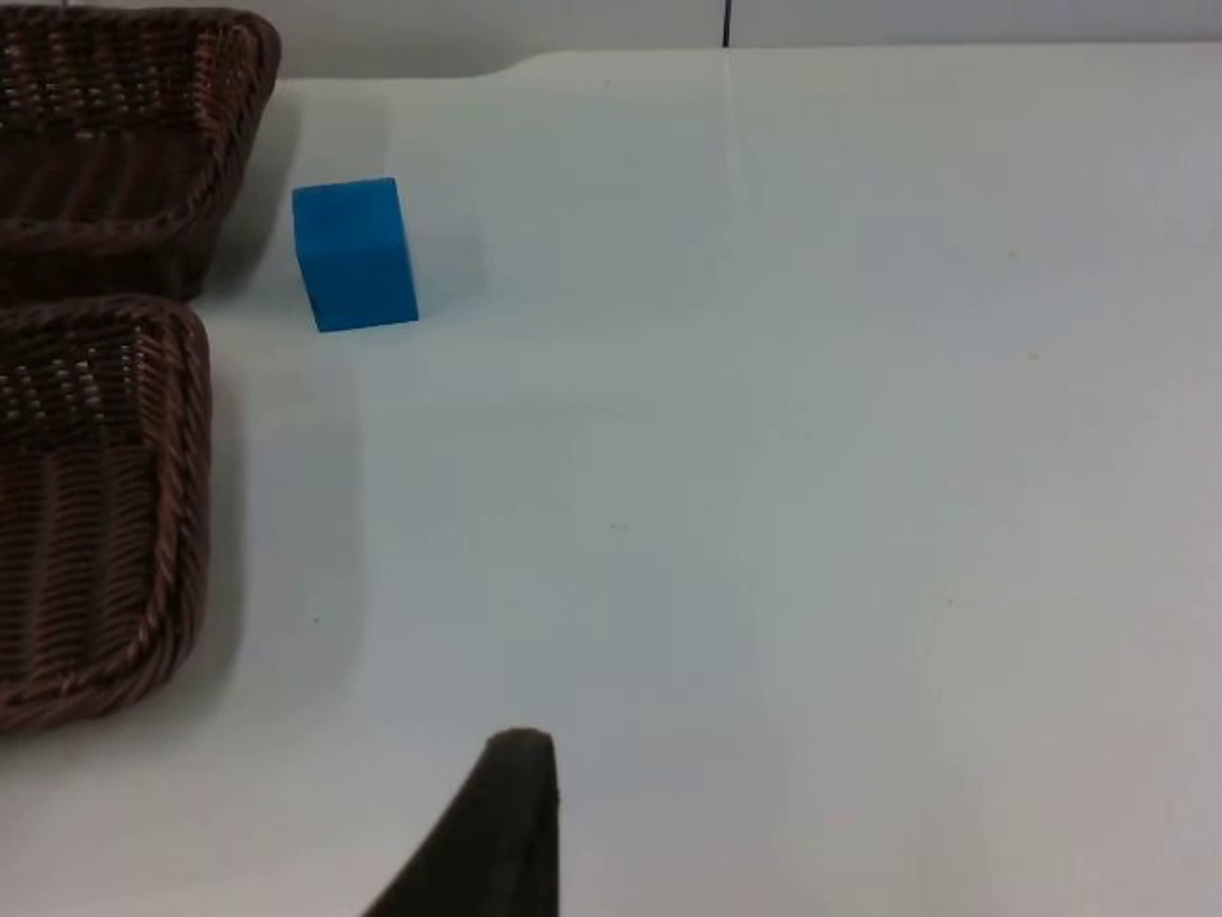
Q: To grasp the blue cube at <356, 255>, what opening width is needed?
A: 4.8 centimetres
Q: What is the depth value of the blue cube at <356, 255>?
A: 53.0 centimetres
